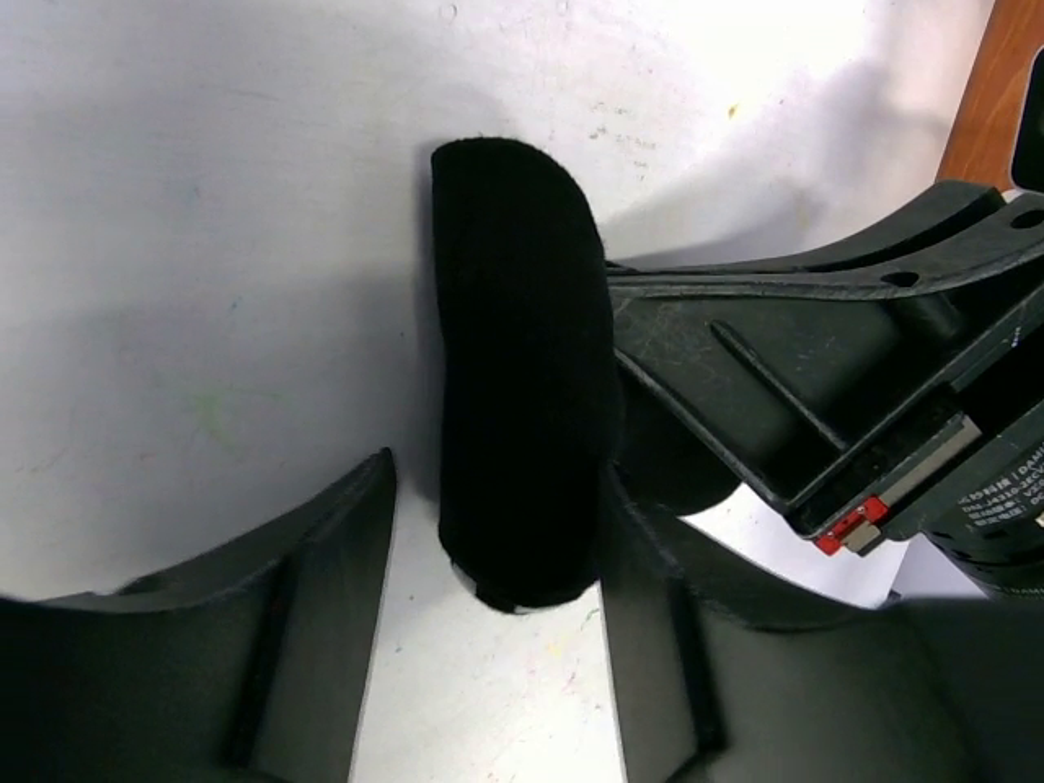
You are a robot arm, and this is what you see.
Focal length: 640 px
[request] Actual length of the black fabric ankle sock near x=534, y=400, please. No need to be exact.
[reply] 104mm end to end.
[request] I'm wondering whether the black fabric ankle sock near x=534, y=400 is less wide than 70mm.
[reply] Yep.
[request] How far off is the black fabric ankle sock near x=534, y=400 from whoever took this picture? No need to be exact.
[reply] Approximately 138mm.
